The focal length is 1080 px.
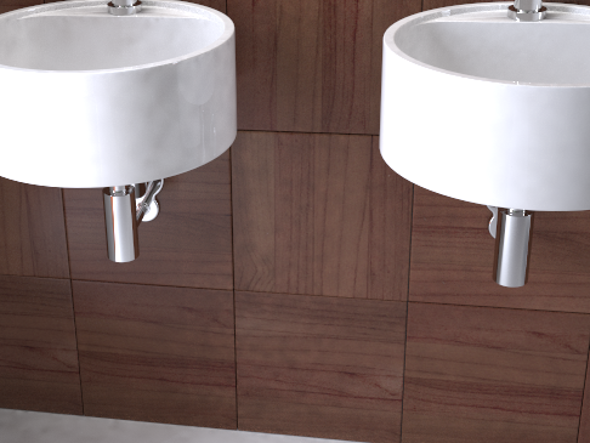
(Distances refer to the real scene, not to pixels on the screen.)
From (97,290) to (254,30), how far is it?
60 cm

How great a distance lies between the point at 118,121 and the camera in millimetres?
1442

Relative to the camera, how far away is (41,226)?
199cm

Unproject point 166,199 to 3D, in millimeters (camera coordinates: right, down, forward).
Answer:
(-231, -39, 1929)

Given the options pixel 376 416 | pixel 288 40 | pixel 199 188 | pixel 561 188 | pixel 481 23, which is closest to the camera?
pixel 561 188

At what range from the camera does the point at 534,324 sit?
1955mm

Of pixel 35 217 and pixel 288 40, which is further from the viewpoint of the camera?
pixel 35 217

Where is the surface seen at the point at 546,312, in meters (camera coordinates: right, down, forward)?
(0.44, 0.16, 1.94)

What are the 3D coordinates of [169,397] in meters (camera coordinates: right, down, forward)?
(-0.25, 0.35, 2.12)

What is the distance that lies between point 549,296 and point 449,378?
0.79 ft

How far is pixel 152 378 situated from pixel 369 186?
595 millimetres

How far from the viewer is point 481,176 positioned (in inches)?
55.7

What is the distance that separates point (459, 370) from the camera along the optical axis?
6.61 ft

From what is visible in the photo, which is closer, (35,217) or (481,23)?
(481,23)

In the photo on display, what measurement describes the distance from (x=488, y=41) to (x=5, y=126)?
28.9 inches

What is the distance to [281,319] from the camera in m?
2.01

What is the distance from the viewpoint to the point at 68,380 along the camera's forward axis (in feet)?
7.00

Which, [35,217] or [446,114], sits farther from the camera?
[35,217]

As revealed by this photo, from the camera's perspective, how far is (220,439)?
2110 millimetres

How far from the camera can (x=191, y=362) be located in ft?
6.82

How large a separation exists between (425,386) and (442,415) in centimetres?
7

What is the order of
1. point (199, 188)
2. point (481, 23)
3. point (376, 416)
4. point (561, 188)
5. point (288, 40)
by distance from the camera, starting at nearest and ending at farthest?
1. point (561, 188)
2. point (481, 23)
3. point (288, 40)
4. point (199, 188)
5. point (376, 416)

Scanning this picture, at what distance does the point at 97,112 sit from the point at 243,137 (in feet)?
1.54
